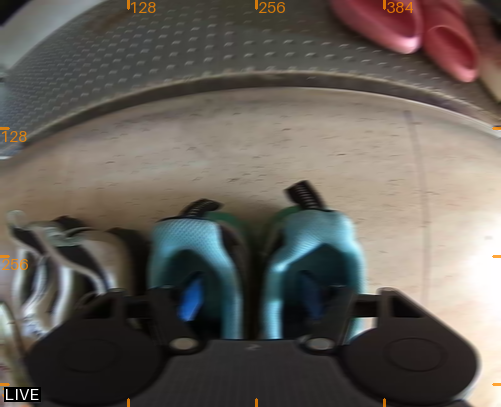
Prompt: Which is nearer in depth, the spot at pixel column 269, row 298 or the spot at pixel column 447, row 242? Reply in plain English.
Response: When the spot at pixel column 269, row 298 and the spot at pixel column 447, row 242 are compared by distance to the camera, the closer is the spot at pixel column 269, row 298.

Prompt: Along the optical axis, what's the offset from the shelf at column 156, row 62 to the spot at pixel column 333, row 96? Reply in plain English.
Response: From the camera, the spot at pixel column 333, row 96 is more distant than the shelf at column 156, row 62 by 39 mm.

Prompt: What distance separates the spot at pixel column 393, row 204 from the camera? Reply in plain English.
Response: From the lens, the spot at pixel column 393, row 204 is about 240 mm away.

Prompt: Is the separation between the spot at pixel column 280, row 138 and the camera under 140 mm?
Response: No

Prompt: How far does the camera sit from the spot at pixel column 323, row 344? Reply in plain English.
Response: The spot at pixel column 323, row 344 sits 56 mm from the camera.

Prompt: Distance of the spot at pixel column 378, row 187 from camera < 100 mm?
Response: No

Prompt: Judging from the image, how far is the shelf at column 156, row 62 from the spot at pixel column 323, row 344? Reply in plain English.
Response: Measured in 3D, the distance from the shelf at column 156, row 62 to the spot at pixel column 323, row 344 is 301 mm.

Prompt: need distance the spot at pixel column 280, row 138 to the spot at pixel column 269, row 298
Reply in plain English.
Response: The estimated distance from the spot at pixel column 269, row 298 to the spot at pixel column 280, row 138 is 181 mm.

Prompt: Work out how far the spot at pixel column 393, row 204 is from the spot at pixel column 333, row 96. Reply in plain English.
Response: Straight-line distance, the spot at pixel column 393, row 204 to the spot at pixel column 333, row 96: 151 mm.

